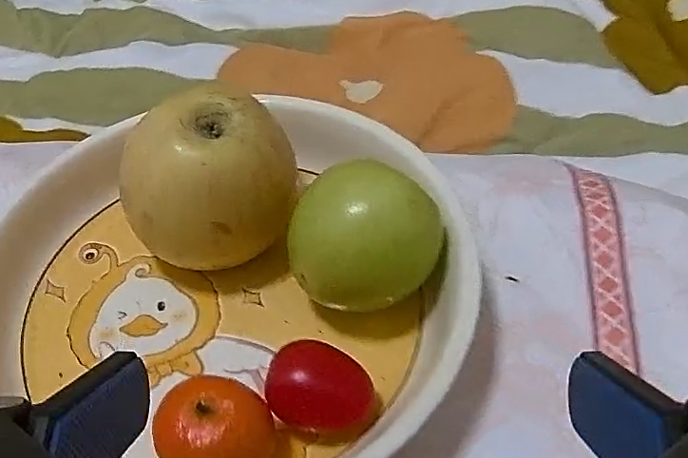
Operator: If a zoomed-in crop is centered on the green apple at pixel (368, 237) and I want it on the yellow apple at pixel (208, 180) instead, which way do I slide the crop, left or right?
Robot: left
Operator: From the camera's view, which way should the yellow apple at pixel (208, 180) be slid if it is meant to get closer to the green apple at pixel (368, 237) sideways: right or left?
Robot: right
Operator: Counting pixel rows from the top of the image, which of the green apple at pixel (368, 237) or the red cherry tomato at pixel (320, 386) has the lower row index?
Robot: the green apple
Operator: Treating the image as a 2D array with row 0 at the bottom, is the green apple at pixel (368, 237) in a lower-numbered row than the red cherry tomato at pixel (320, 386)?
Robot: no
